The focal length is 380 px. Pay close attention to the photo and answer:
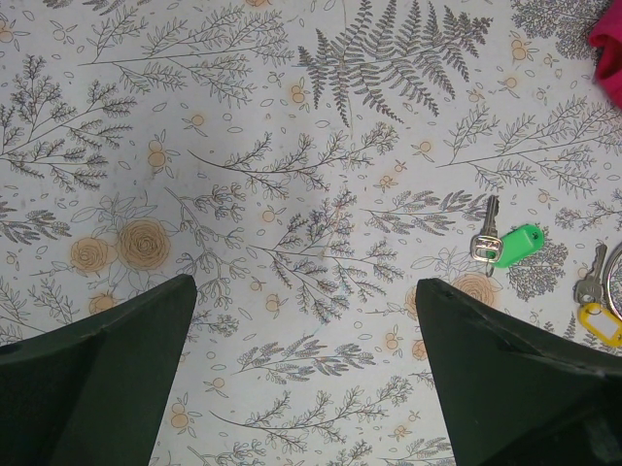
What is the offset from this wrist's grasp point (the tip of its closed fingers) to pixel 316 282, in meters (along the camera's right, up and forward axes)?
(0.006, -0.016, 0.145)

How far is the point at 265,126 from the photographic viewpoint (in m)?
0.287

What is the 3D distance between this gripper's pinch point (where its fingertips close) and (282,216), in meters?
0.147

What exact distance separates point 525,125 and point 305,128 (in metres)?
0.177

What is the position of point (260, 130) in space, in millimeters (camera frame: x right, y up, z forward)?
(-40, 82, 286)

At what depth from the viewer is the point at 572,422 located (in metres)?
0.062

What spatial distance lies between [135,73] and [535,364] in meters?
0.307

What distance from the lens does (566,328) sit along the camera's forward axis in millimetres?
312

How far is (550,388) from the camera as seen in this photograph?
0.068 m

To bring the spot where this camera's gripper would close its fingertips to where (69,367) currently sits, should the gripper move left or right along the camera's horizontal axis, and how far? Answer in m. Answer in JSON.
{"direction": "left", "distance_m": 0.044}

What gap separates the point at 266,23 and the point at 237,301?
0.696 ft

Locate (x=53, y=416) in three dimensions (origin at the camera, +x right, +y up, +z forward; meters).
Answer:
(-0.048, -0.033, 0.069)

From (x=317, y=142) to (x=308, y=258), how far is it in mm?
90

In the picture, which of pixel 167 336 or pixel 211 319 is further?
pixel 211 319

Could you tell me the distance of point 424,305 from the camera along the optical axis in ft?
0.484

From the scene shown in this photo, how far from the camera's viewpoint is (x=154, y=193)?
282mm

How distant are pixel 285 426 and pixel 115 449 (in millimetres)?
230

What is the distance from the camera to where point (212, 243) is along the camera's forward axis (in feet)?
0.942

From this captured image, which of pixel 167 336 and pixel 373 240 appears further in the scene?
pixel 373 240

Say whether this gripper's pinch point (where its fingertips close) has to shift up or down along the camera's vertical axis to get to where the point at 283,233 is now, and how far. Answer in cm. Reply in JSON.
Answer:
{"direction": "up", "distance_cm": 2.2}

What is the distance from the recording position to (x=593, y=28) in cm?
30.3

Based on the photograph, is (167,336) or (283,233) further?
(283,233)

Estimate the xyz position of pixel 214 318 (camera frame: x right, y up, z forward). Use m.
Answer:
(-0.076, -0.062, 0.289)

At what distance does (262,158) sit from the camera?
0.287m

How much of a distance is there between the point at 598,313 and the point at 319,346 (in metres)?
0.234
